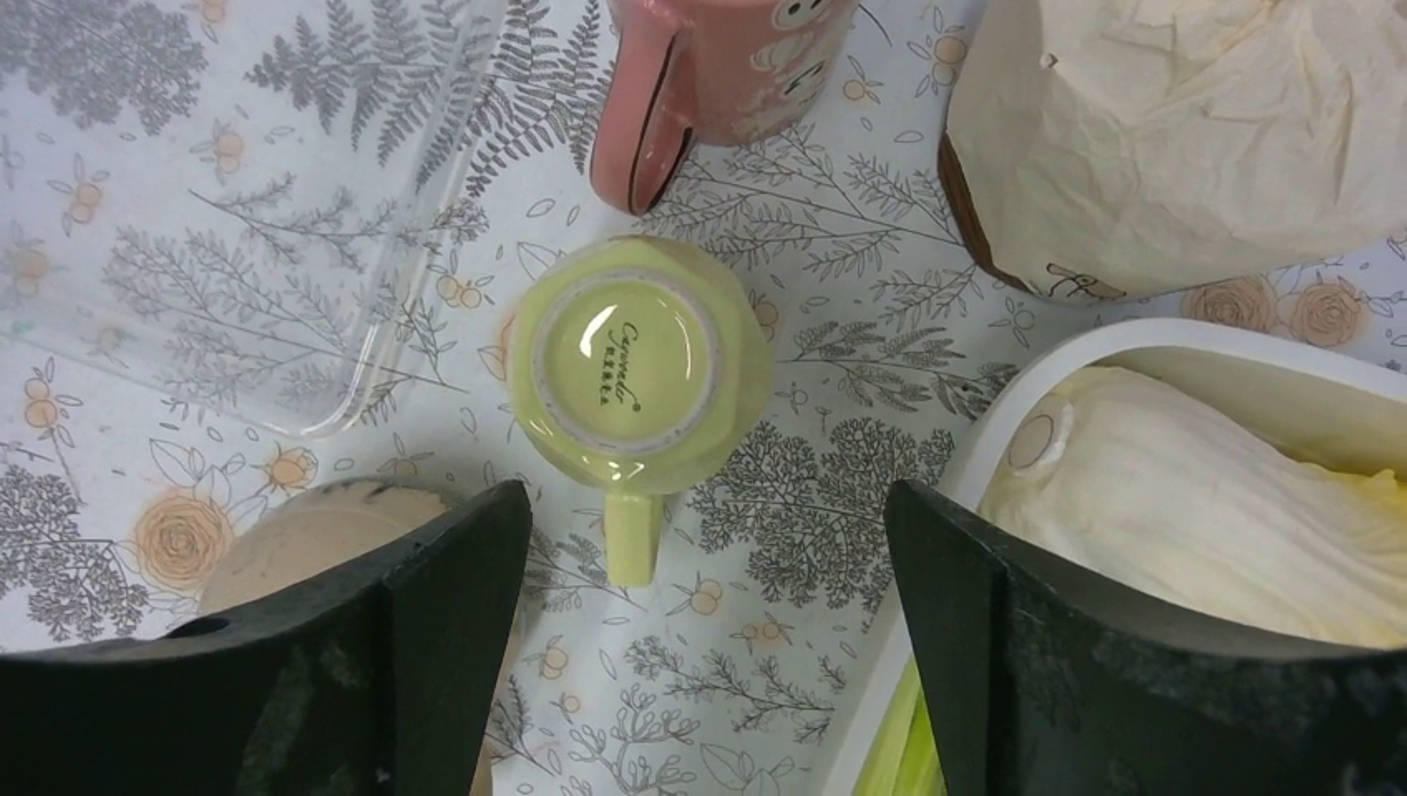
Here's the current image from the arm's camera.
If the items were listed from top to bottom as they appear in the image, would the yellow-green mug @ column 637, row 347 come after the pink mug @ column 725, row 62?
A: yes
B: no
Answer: A
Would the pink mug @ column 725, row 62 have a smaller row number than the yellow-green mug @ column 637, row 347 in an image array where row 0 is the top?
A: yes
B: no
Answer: A
